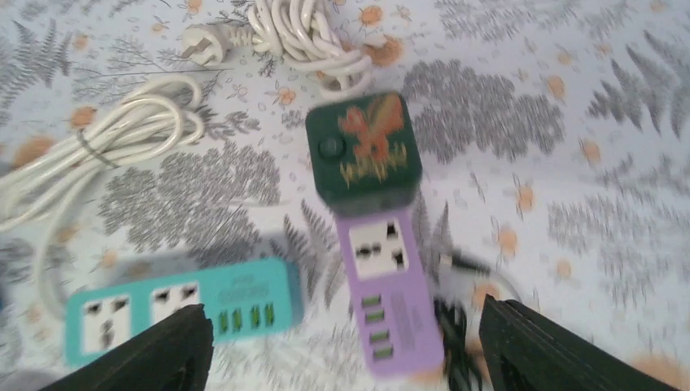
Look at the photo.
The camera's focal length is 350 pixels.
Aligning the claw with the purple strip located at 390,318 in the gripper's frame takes 0.9 inches right and 3.5 inches down.
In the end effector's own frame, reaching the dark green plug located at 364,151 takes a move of 0.2 inches right, 0.6 inches up and 4.1 inches forward.
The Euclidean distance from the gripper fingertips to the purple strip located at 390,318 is 5.2 inches.
